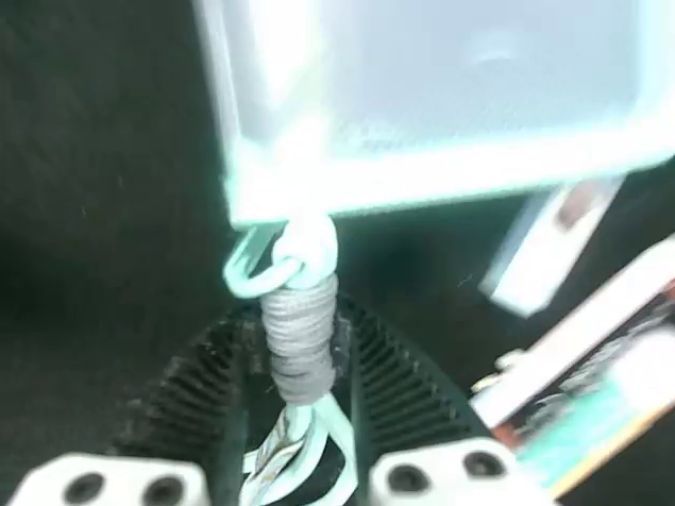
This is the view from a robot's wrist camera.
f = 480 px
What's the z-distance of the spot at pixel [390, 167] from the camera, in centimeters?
Approximately 15.9 centimeters.
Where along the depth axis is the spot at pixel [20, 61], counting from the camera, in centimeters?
Approximately 15.1 centimeters.
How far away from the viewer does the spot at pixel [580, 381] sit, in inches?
Approximately 6.9 inches.
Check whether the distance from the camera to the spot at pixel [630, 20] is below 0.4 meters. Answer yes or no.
Yes.
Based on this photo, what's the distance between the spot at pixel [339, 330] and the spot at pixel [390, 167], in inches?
Approximately 2.4 inches.
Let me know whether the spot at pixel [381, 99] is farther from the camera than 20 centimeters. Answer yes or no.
No.
